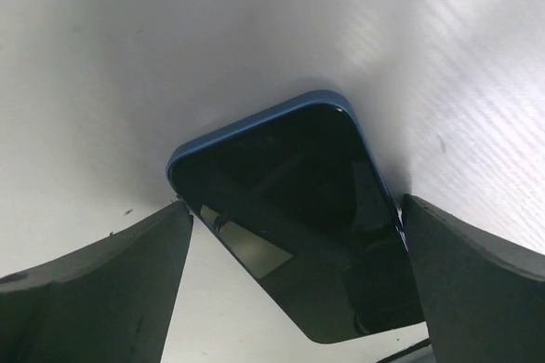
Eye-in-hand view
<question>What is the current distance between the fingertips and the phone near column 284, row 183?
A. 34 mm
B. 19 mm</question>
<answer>B</answer>
